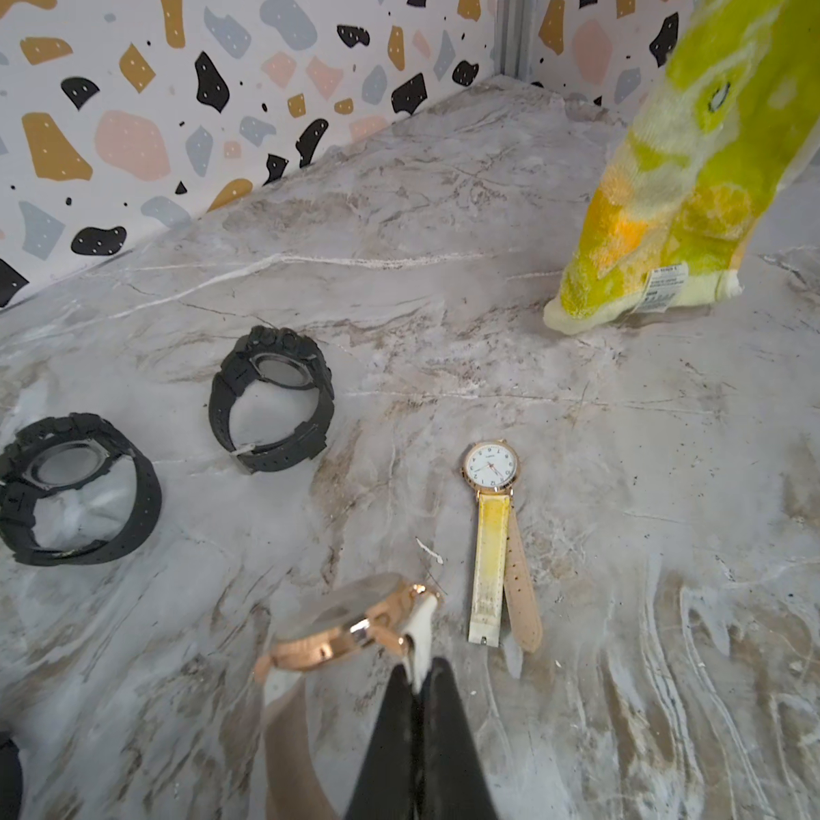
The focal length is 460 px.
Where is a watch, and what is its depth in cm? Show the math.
Position in the image: (279, 357)
Edge pixels: (211, 392), (333, 408)
Size in the image = √((333 − 211)² + (408 − 392)²) = 123 px
True size ≈ 7.5 cm
Distance from the camera = focal length × true size / size in the image = 460 × 7.5 / 123 = 28.0 cm
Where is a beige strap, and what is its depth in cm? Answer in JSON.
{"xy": [521, 599], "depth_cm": 22.2}
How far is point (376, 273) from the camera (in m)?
0.379
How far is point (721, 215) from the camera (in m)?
0.266
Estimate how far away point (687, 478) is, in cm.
25.4
